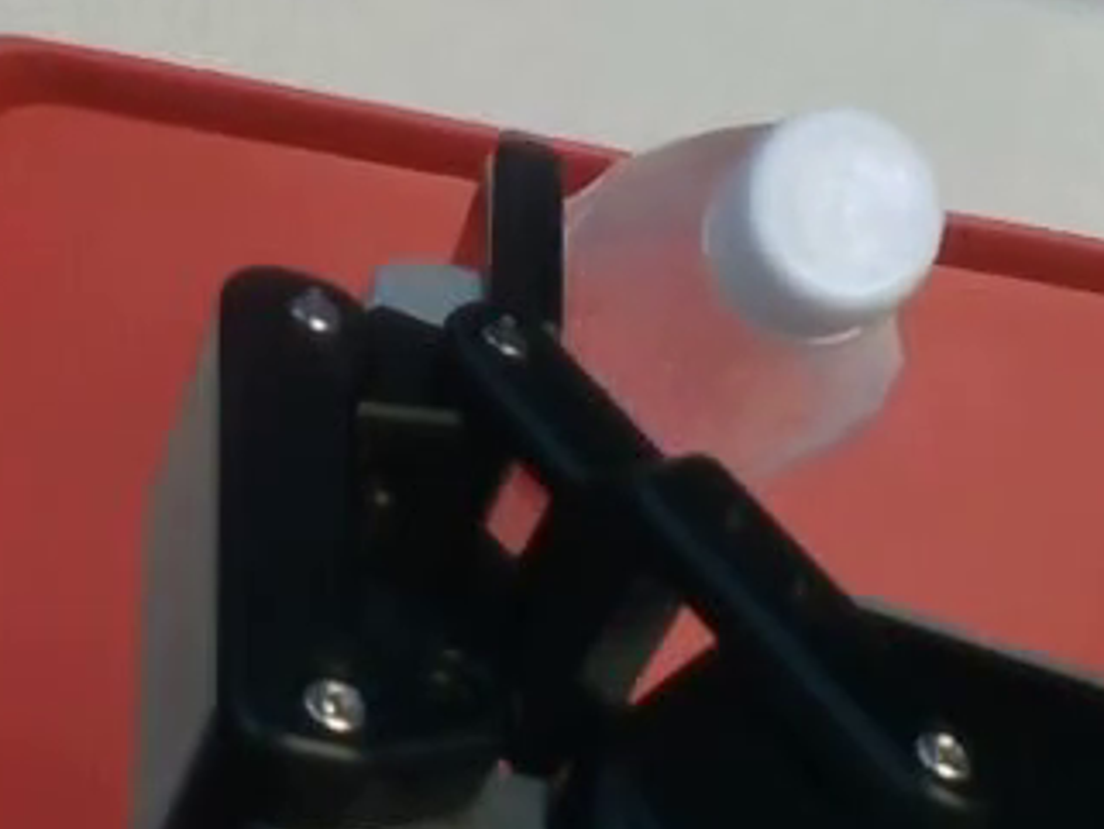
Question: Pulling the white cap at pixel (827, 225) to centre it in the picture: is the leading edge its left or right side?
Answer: left

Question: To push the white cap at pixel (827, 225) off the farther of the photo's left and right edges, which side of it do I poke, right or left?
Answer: right

